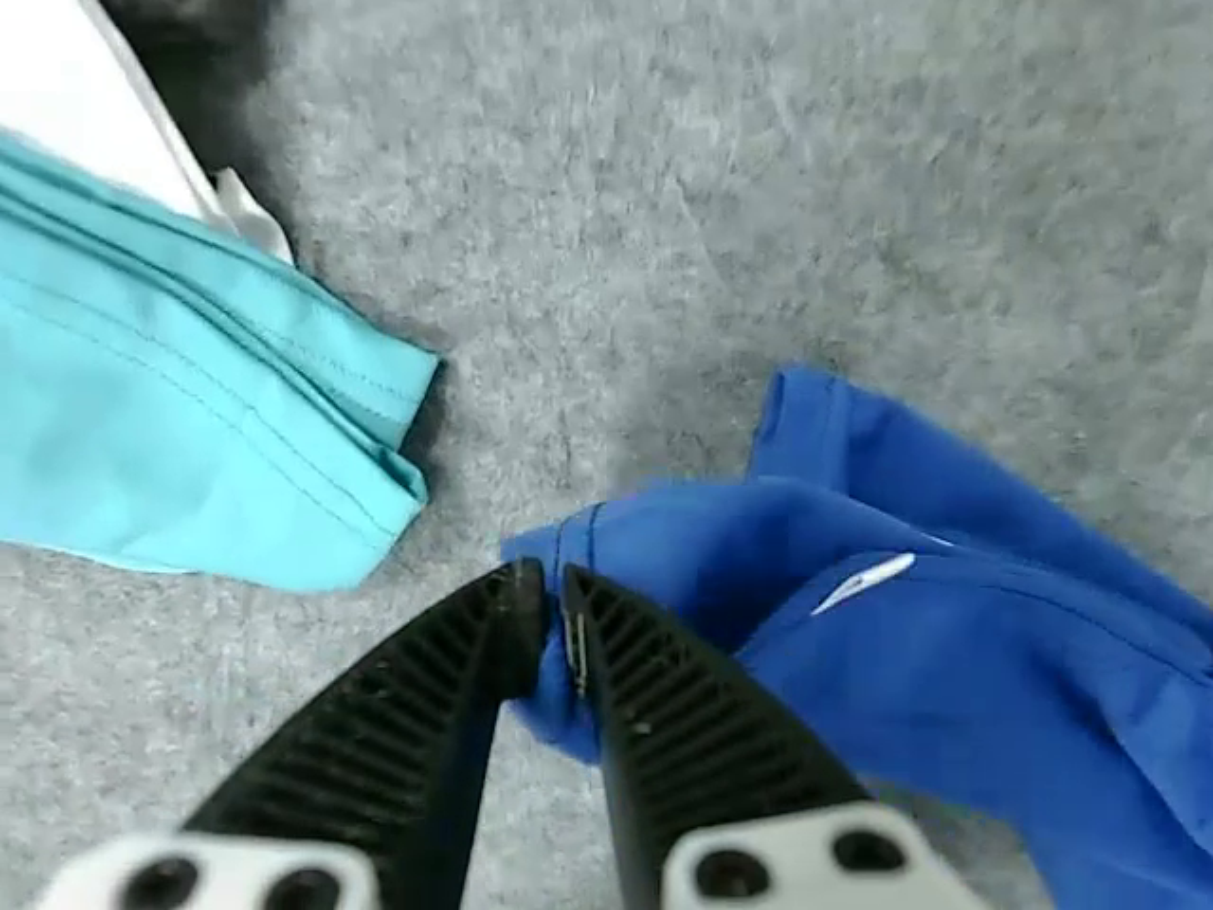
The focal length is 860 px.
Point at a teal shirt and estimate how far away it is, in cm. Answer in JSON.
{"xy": [203, 416], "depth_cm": 19.8}
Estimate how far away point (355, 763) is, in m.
0.088
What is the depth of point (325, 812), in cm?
8.2
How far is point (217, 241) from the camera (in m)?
0.191
